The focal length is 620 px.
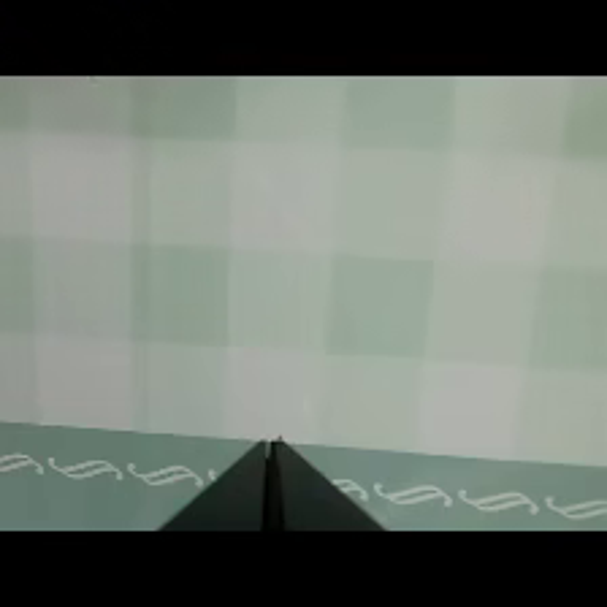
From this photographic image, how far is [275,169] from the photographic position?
25.0 cm

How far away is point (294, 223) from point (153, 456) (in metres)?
0.122

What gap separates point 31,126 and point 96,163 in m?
0.030

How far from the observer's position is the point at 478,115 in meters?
0.240

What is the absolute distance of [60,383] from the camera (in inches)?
10.90

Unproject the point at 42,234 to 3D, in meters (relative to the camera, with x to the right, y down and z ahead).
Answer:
(-0.093, -0.043, 0.262)

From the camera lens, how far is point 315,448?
0.275 m

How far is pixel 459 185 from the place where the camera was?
0.810 ft

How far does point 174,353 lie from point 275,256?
6.1 centimetres

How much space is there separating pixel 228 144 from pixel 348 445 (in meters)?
0.137

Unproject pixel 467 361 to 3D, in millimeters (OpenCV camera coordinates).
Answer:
(86, 10, 263)

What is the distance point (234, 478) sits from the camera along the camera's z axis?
6.33 inches

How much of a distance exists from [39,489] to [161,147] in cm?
16.5

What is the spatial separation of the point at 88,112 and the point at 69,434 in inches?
5.53

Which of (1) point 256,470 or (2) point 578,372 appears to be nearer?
(1) point 256,470

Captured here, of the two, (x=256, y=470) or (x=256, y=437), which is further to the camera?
(x=256, y=437)

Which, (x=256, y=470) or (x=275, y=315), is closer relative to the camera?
(x=256, y=470)

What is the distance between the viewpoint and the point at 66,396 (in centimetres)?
27.8

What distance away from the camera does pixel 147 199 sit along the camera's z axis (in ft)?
0.841

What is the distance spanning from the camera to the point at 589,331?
25.6 centimetres

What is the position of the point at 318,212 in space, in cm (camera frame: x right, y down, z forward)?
(2.2, -5.1, 25.3)
